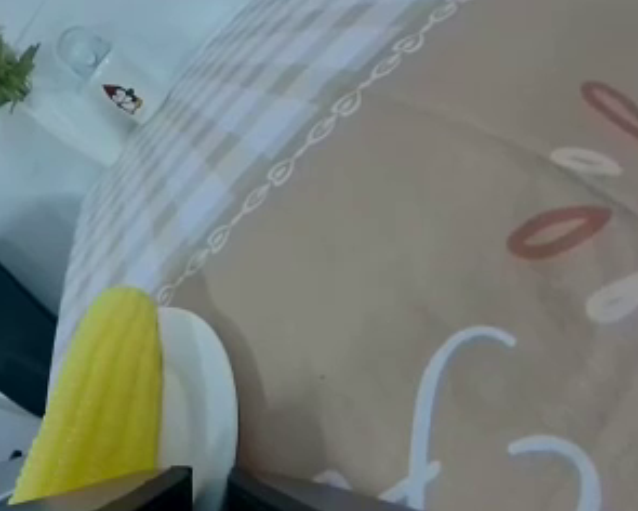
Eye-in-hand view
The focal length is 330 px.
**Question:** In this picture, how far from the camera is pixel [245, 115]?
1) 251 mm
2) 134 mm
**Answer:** 1

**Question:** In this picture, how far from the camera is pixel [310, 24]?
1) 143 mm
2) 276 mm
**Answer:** 2

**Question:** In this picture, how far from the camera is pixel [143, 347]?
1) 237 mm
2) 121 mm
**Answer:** 2

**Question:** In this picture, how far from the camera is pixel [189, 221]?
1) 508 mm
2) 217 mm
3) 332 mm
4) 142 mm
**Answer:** 2

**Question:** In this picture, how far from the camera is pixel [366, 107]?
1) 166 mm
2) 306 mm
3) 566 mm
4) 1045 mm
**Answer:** 1

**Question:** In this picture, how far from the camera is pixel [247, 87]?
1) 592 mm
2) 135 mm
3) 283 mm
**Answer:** 3

